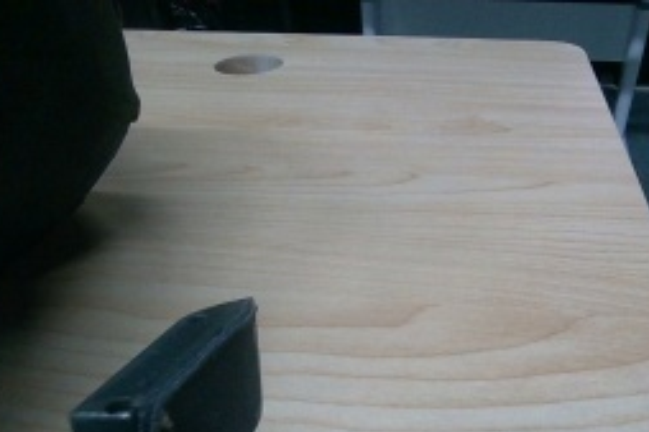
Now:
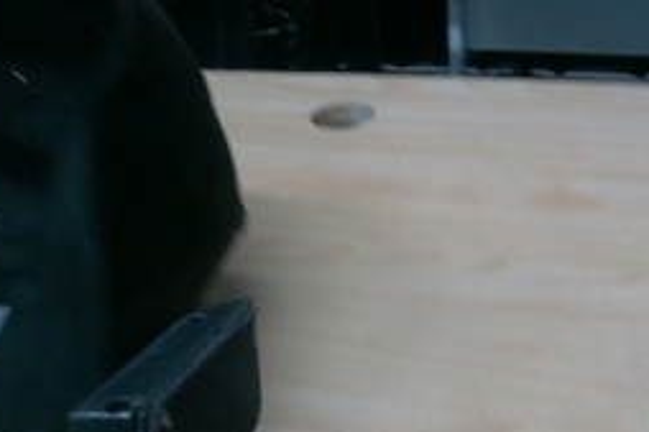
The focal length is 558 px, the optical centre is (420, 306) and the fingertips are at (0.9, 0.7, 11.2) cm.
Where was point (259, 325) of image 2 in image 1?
[155, 236]
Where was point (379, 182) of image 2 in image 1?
[287, 116]
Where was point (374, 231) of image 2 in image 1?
[282, 154]
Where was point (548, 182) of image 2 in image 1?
[458, 114]
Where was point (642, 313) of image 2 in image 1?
[557, 212]
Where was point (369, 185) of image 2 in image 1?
[276, 118]
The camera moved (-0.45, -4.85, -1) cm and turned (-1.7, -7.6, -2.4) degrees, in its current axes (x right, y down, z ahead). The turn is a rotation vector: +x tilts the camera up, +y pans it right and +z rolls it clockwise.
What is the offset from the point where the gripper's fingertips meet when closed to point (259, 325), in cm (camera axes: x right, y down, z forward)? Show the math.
Same point in image 1: (155, 236)
Lens distortion: small
Corrected for the turn = (155, 236) rotated by (1.7, 7.6, 2.4) degrees = (243, 214)
Parallax in y = 214 - 325 = -111 px
Pixels from centre = 214 - 306 = -92 px
Depth = (focal length * move down - pixels from centre * move ahead) / parallax = (558 * (-4.85) - (-92) * (-1)) / (-111) = (-2706.3 - 92) / (-111) = -2798.3 / (-111) = 25.2 cm
Right of the camera = (x - centre x) * depth / focal length = (259 - 420) * 25.2 / 558 = -7.3 cm
Down from the camera = (y - centre y) * depth / focal length = (325 - 306) * 25.2 / 558 = 0.9 cm
From the fingertips = (right, down, depth) - fingertips = (-7.3, 0.9, 25.2) - (0.9, 0.7, 11.2) = (-8.2, 0.2, 14.0) cm
Between the fingers? no
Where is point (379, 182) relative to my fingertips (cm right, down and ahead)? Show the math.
Same point in image 1: (287, 116)
Lens distortion: small
Corrected for the turn = (287, 116) rotated by (1.7, 7.6, 2.4) degrees = (371, 98)
Parallax in y = 98 - 182 = -84 px
Pixels from centre = 98 - 306 = -208 px
Depth = (focal length * move down - pixels from centre * move ahead) / parallax = (558 * (-4.85) - (-208) * (-1)) / (-84) = (-2706.3 - 208) / (-84) = -2914.3 / (-84) = 34.7 cm
Right of the camera = (x - centre x) * depth / focal length = (379 - 420) * 34.7 / 558 = -2.5 cm
Down from the camera = (y - centre y) * depth / focal length = (182 - 306) * 34.7 / 558 = -7.7 cm
From the fingertips = (right, down, depth) - fingertips = (-2.5, -7.7, 34.7) - (0.9, 0.7, 11.2) = (-3.4, -8.4, 23.5) cm
Between the fingers? no
